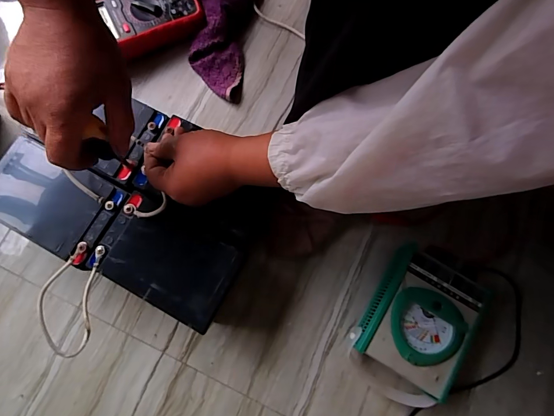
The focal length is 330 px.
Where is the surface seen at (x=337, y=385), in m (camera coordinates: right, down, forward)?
(0.077, 0.231, 0.443)

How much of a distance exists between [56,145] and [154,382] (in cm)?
32.5

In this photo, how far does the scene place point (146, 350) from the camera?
43.5cm

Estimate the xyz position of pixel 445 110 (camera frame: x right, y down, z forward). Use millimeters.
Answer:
(78, -45, 158)

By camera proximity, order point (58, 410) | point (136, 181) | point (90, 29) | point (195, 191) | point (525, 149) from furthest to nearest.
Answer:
point (58, 410) → point (136, 181) → point (195, 191) → point (90, 29) → point (525, 149)

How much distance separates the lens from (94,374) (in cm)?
42.6

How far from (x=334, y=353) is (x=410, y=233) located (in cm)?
20.7

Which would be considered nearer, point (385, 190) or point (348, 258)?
point (385, 190)

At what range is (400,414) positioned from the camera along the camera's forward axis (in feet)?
1.457

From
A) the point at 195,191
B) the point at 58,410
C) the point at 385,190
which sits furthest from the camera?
the point at 58,410

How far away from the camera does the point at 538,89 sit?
5.49 inches

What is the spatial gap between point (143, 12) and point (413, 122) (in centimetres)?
47.2

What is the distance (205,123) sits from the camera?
1.639 feet

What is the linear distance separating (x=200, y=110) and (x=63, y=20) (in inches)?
10.58

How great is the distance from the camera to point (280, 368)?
1.457ft

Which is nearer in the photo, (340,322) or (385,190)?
(385,190)

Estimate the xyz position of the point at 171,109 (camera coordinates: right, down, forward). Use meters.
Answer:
(-0.163, -0.150, 0.498)

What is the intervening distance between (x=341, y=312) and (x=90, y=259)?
0.323m

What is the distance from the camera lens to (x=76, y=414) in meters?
0.418

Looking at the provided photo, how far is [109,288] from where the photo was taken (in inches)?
17.59

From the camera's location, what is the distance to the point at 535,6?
0.418ft

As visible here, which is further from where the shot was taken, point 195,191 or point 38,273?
point 38,273

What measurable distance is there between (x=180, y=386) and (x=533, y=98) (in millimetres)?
462
